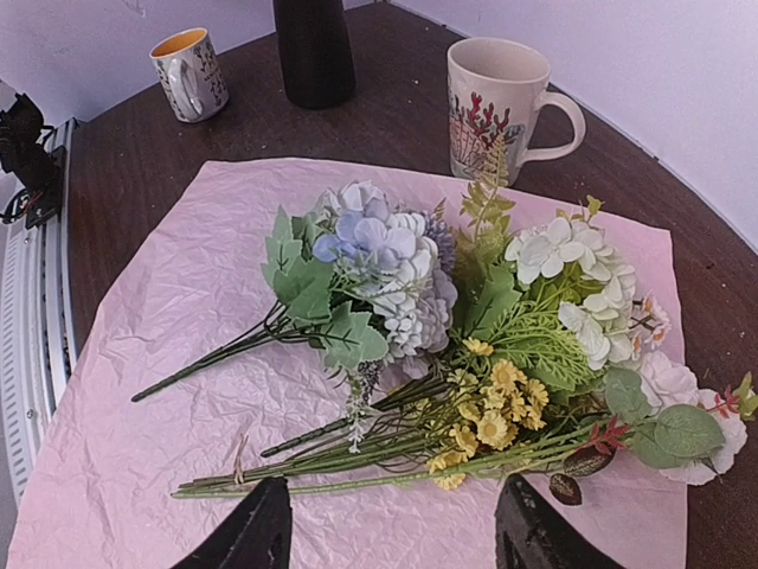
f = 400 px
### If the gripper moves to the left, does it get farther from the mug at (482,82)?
yes

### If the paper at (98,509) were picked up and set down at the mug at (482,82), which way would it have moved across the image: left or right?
right

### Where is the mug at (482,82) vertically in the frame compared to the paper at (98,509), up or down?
up

